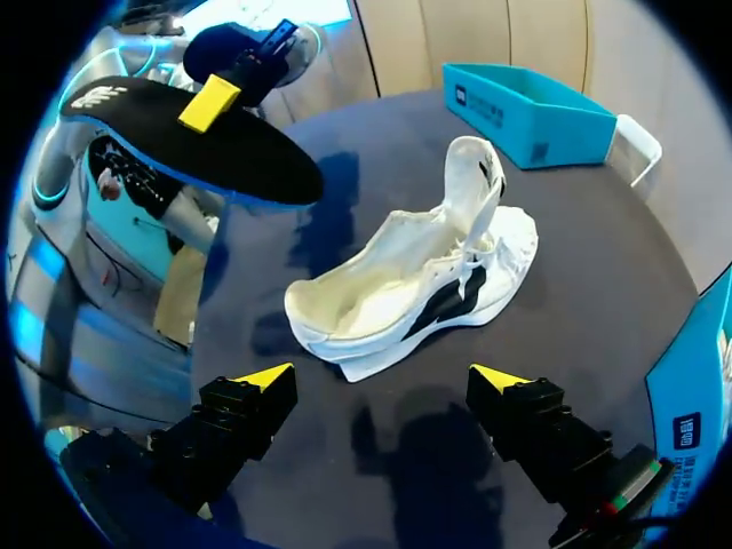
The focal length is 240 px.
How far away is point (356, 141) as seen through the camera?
0.505 metres

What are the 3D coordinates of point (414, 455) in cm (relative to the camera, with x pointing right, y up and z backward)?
(3.2, -17.3, -19.2)

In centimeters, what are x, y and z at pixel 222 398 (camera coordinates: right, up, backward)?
(-5.4, -3.9, -6.1)

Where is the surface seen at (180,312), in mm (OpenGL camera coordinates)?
(-1588, -247, -1390)

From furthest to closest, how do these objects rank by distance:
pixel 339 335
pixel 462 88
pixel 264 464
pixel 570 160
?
1. pixel 462 88
2. pixel 570 160
3. pixel 264 464
4. pixel 339 335

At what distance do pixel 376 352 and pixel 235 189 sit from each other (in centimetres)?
17.8

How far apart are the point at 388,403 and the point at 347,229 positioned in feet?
0.813

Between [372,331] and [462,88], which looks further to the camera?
[462,88]

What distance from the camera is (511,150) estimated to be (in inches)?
14.28

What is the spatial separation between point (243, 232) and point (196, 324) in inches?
7.78

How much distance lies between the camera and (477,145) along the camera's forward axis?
0.139m

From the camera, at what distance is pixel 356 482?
184 millimetres

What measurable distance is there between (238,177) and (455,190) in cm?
15.9

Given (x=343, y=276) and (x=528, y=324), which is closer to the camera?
(x=343, y=276)

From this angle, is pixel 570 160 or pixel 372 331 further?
pixel 570 160

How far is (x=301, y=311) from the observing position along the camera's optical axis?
0.537ft

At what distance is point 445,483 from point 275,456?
19.1 centimetres

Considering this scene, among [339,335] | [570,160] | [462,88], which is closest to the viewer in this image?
[339,335]

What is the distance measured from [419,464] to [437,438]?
0.034 m

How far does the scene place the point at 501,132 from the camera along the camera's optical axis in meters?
0.367

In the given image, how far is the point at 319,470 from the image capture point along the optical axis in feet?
0.638

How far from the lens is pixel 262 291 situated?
32.7 cm

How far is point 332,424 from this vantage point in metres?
0.221
